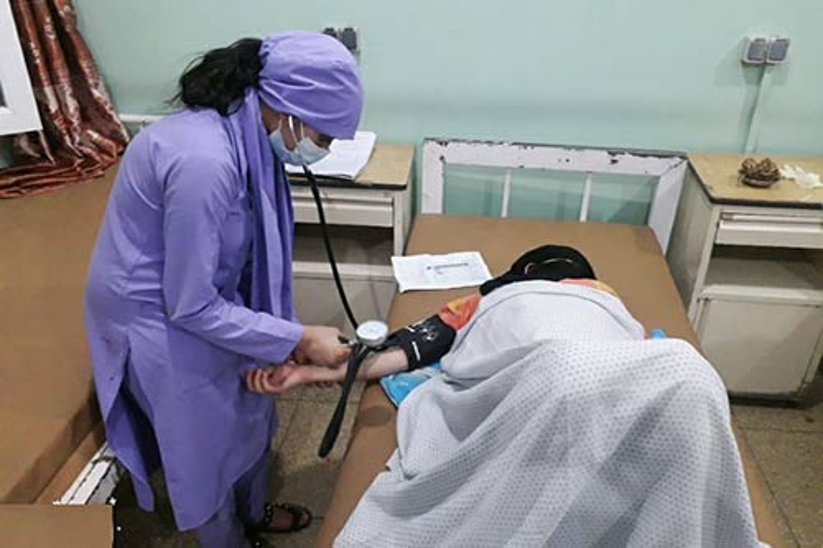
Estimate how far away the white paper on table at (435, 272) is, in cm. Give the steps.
Edges: (392, 273), (488, 268)
Actual size ≈ 24.9 cm
Size in the image = √((488 − 392)² + (273 − 268)²) = 96 px
Focal length ≈ 700 px
Distance from the camera = focal length × actual size ÷ size in the image = 700 × 24.9 ÷ 96 = 181.6 cm
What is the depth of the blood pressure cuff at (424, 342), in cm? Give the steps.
Edges: (384, 350), (447, 323)
Actual size ≈ 14.0 cm
Size in the image = √((447 − 384)² + (350 − 323)²) = 69 px
Distance from the camera = focal length × actual size ÷ size in the image = 700 × 14.0 ÷ 69 = 142.0 cm
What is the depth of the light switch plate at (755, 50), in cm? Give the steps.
Edges: (756, 36), (755, 65)
Actual size ≈ 8.0 cm
Size in the image = √((756 − 755)² + (65 − 36)²) = 29 px
Distance from the camera = focal length × actual size ÷ size in the image = 700 × 8.0 ÷ 29 = 193.1 cm
